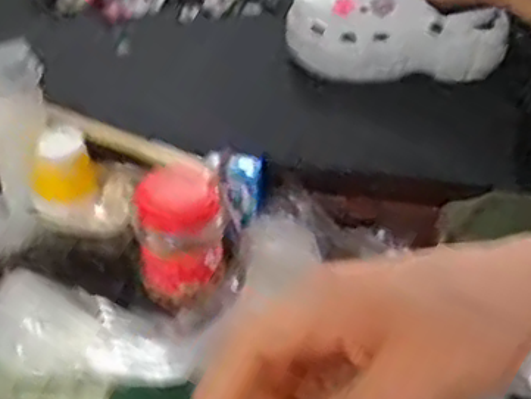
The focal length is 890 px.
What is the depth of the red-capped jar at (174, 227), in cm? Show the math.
Opposite edges: (174, 162), (186, 305)
Real size ~ 15.8 cm
Size in the image = sqrt((186 - 174)**2 + (305 - 162)**2) = 144 px
Distance from the camera = focal length * real size / size in the image = 890 * 15.8 / 144 = 97.7 cm
